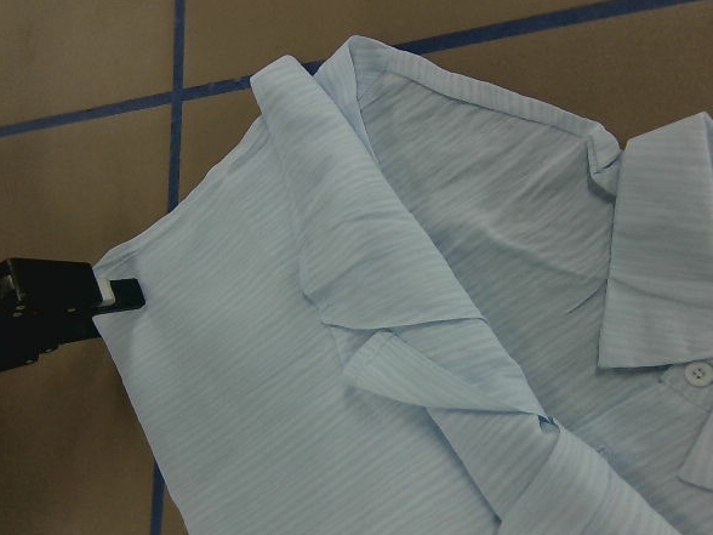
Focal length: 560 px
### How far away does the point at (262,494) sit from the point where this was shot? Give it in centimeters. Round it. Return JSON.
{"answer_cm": 36}

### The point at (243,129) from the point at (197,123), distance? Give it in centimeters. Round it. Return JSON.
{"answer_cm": 4}

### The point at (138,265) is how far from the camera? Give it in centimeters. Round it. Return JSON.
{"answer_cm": 42}

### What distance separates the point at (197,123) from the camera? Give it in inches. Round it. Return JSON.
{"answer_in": 16}

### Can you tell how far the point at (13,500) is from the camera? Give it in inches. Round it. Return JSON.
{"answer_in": 17}

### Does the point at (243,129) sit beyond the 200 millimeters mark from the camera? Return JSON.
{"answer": true}

